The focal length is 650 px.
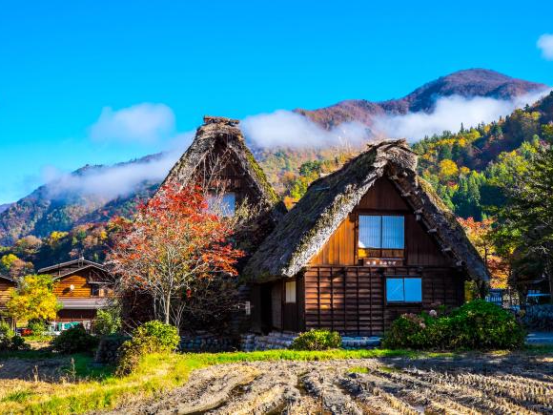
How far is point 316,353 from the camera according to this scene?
52.5 feet

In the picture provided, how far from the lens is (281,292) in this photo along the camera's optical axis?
22.7 m

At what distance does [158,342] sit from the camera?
1637 centimetres

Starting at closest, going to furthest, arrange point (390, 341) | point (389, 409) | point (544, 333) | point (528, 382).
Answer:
point (389, 409)
point (528, 382)
point (390, 341)
point (544, 333)

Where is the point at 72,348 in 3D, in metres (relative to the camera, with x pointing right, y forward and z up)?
(-8.65, 27.31, -5.99)

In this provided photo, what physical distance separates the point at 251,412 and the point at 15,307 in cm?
4047

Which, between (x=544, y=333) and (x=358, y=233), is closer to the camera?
(x=358, y=233)

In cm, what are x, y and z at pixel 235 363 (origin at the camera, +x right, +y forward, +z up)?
(-97, 1502, -362)

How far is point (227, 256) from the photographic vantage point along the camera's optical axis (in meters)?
23.7

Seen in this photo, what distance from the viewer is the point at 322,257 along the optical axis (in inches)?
812

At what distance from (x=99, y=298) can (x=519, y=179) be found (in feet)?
105

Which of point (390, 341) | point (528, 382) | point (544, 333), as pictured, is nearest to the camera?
point (528, 382)

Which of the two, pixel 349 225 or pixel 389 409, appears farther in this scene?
pixel 349 225

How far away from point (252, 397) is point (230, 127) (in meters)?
18.1

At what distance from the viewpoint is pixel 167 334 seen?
17139mm

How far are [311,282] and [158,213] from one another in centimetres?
538

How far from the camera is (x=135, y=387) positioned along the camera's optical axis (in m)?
11.3

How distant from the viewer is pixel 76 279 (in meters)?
52.8

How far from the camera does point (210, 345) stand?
24675 millimetres

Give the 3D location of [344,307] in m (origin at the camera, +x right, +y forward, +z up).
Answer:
(2.19, 20.73, -3.21)

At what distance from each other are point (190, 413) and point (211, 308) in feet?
49.9

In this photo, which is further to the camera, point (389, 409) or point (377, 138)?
point (377, 138)

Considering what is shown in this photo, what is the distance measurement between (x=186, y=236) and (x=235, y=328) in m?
5.66
